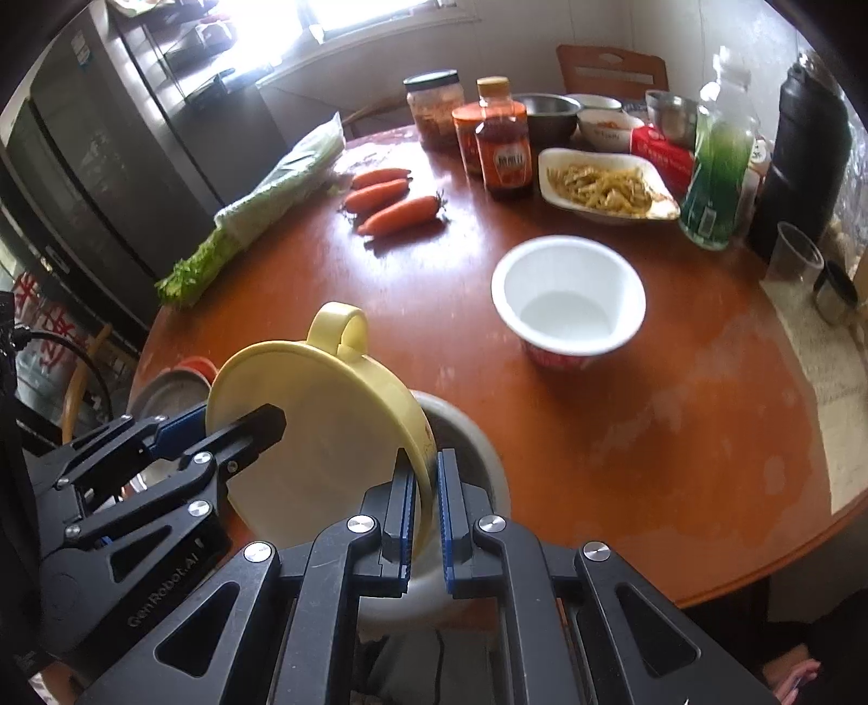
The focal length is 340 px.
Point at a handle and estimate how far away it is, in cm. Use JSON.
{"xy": [336, 324], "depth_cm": 11.1}
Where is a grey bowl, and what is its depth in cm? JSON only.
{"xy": [553, 121], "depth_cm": 37.8}
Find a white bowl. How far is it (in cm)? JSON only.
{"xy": [568, 294], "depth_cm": 26.2}
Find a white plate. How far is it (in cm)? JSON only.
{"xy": [556, 158], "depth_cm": 35.1}
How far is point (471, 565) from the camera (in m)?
0.069
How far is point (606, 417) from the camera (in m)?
0.211
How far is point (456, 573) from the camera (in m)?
0.066
